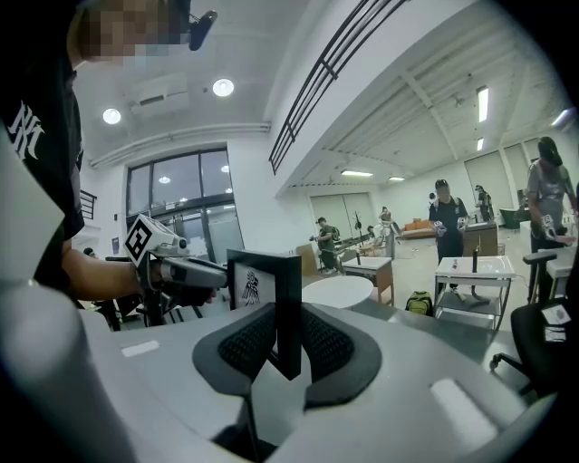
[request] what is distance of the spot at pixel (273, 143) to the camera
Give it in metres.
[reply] 4.06 m.
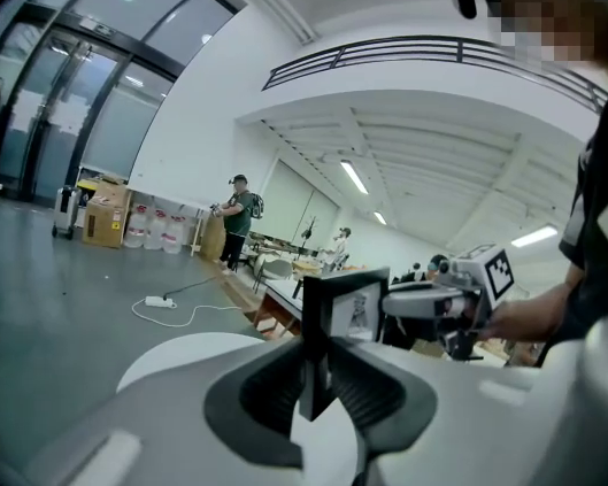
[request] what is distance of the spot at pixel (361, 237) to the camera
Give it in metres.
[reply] 5.87 m.
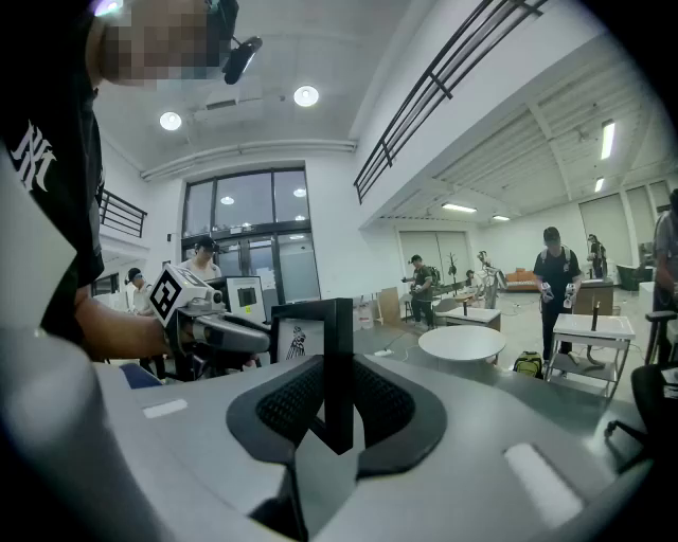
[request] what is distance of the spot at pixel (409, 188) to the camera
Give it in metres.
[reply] 2.31 m.
